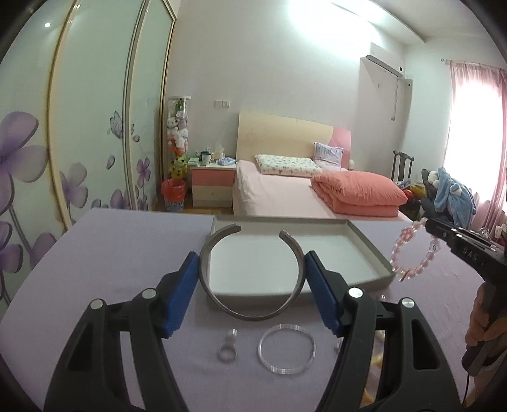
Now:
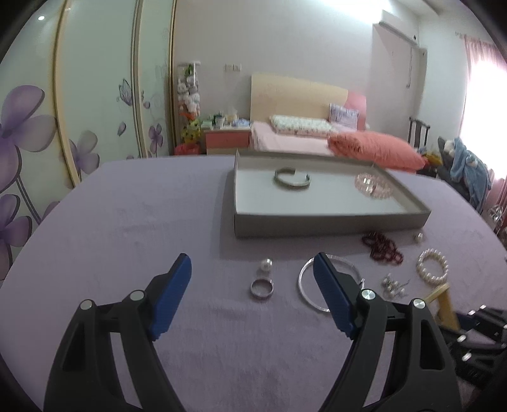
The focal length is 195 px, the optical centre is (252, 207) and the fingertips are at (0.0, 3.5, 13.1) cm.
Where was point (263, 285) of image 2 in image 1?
[228, 351]
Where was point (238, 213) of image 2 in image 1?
[210, 290]
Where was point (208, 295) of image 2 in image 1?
[186, 355]
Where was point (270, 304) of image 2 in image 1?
[234, 365]
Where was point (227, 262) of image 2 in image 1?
[201, 329]
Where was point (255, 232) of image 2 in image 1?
[225, 304]
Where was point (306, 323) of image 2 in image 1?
[262, 381]
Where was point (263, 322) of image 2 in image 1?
[228, 378]
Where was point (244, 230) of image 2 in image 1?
[215, 302]
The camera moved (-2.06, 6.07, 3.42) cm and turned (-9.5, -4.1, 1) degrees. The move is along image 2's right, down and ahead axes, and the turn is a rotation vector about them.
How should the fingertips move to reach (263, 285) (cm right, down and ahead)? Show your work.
In image 1: (228, 351)
Lens distortion: too large to triangulate
Depth by eye ≈ 17.3 cm
Right of the camera ≈ 1.0 cm
Down from the camera ≈ 7.4 cm
From the fingertips = (right, down, depth) - fingertips = (1.0, 7.4, 17.3) - (0.0, 3.5, 13.1) = (1.0, 3.9, 4.2) cm
Between the fingers? no
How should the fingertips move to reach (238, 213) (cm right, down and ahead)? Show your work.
In image 1: (210, 290)
Lens distortion: too large to triangulate
Depth by eye ≈ 20.3 cm
Right of the camera = (x - centre x) * depth / focal length = (238 - 252) * 20.3 / 195 = -1.5 cm
Down from the camera = (y - centre y) * depth / focal length = (213 - 207) * 20.3 / 195 = 0.6 cm
From the fingertips = (right, down, depth) - fingertips = (-1.5, 0.6, 20.3) - (0.0, 3.5, 13.1) = (-1.5, -2.9, 7.2) cm
Between the fingers? no
